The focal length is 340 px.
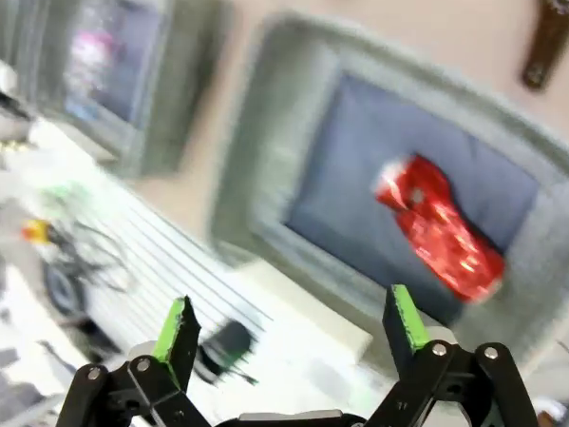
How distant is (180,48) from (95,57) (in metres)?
0.251

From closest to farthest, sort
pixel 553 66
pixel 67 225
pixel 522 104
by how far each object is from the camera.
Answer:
pixel 553 66
pixel 522 104
pixel 67 225

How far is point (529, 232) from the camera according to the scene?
0.246 m

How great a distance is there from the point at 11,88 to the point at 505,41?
72.6cm

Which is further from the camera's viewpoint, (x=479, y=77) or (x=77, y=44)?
(x=77, y=44)

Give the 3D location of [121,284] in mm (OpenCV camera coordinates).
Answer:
(-377, 164, 726)

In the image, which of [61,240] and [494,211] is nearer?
[494,211]

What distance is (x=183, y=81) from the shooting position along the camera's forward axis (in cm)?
32.5

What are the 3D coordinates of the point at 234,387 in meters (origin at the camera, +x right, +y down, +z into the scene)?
(-0.100, 0.348, 0.628)

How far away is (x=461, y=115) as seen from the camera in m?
0.252

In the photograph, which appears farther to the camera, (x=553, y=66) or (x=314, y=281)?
(x=314, y=281)

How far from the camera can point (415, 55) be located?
0.190m

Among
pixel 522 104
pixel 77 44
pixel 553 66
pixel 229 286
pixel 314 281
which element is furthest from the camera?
pixel 229 286

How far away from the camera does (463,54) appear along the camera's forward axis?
255 mm

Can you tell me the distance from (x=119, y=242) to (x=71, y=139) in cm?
36.1

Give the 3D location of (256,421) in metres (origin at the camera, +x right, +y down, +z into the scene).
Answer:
(-0.007, 0.053, 0.077)

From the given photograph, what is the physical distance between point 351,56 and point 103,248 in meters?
0.693

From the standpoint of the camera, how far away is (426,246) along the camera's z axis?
10.09 inches

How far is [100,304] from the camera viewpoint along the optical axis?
0.786 m

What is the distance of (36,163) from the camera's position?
26.71 inches

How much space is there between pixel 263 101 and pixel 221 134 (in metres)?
0.107

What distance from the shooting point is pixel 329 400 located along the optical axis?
0.500 meters

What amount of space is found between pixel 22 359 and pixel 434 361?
1.450 m
